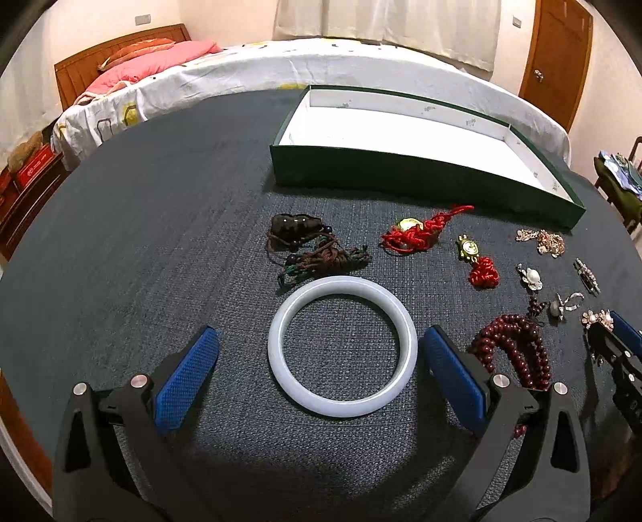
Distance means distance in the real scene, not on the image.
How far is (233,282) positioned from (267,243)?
0.032 meters

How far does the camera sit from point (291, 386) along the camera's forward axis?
0.304 ft

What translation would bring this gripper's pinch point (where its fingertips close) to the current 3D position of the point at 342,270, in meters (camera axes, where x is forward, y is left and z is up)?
(0.007, -0.012, 0.029)

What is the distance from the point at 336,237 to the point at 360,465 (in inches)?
4.92

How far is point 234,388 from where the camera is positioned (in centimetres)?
9.6

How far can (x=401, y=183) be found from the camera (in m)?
0.169

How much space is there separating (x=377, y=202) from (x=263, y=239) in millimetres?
84

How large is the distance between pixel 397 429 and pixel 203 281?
0.413 ft

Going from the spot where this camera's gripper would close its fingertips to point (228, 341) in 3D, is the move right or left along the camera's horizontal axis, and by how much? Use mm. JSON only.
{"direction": "left", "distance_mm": 44}

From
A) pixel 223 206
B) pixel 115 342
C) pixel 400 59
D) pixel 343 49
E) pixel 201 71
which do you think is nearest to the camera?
pixel 115 342

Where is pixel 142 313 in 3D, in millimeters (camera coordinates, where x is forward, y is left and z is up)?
(115, 104, -32)

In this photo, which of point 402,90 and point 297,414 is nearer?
point 297,414

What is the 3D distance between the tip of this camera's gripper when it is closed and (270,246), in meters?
0.054

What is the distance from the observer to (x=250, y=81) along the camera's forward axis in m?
0.470

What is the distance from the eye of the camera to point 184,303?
121 millimetres

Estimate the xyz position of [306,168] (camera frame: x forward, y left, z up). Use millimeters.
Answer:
(168, 10, 65)

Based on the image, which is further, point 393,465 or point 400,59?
point 400,59

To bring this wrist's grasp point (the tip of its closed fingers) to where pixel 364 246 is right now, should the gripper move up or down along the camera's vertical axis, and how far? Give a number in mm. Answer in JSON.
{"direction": "up", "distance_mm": 42}

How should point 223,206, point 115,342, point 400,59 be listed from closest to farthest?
point 115,342 → point 223,206 → point 400,59

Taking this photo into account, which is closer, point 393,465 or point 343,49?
point 393,465

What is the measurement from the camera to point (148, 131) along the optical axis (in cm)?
29.3

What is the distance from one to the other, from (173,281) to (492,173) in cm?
23.2

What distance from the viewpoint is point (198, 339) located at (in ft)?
0.298

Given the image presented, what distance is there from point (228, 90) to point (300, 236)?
57.6cm

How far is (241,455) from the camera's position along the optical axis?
0.252ft

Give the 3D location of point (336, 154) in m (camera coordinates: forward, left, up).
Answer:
(0.156, -0.010, 0.071)

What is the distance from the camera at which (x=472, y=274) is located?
0.433ft
